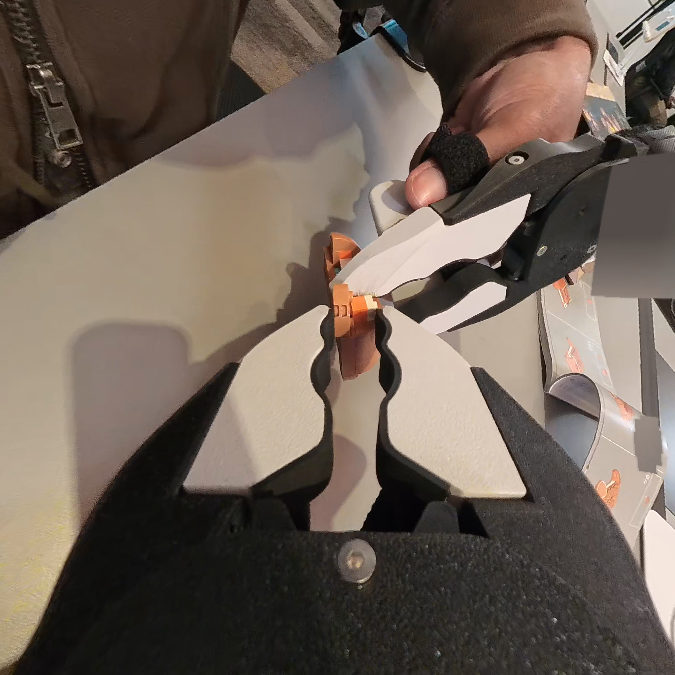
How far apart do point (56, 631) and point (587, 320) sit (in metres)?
0.515

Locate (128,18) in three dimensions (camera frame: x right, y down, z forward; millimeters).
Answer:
(-92, -141, 149)

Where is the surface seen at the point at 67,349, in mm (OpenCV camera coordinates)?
(-122, 5, 158)

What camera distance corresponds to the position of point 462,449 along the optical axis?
0.070 m

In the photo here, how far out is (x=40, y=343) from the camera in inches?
6.06

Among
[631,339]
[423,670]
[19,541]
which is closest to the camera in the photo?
[423,670]

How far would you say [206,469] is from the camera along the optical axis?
68 millimetres

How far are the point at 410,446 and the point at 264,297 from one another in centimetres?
16.0

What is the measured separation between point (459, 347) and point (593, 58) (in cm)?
20.0

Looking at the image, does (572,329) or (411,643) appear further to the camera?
(572,329)

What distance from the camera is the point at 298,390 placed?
0.284 feet

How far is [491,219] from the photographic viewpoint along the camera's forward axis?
134mm

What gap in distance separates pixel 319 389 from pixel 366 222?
20.5 centimetres

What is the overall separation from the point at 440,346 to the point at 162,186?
192 millimetres

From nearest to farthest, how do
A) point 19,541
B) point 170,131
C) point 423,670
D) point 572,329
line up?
1. point 423,670
2. point 19,541
3. point 170,131
4. point 572,329

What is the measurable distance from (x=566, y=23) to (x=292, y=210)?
0.600ft

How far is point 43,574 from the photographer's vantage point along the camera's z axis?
5.30 inches

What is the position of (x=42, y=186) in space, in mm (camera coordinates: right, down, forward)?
(-139, -72, 164)

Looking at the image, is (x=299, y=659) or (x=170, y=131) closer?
(x=299, y=659)

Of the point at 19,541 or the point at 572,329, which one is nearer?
the point at 19,541

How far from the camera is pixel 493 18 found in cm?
16.9

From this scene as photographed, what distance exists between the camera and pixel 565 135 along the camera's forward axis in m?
0.157

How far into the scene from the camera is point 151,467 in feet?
0.227
